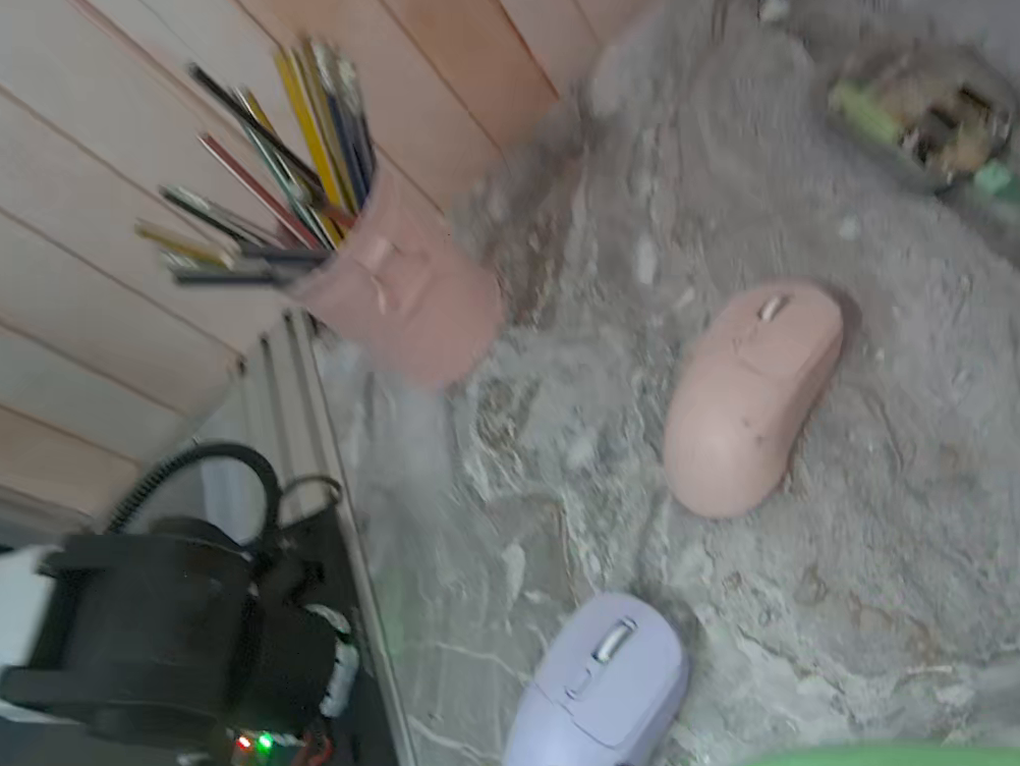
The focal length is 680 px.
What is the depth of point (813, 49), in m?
0.400
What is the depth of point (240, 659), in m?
0.296
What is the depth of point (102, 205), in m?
0.488
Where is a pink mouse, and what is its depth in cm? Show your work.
Location: (763, 359)
Edge pixels: (692, 510), (798, 281)
Span in the image = √((798 − 692)² + (510 − 281)²) = 252 px
Actual span ≈ 10.8 cm
Depth = focal length × actual span ÷ span in the image = 680 × 10.8 ÷ 252 = 29.1 cm
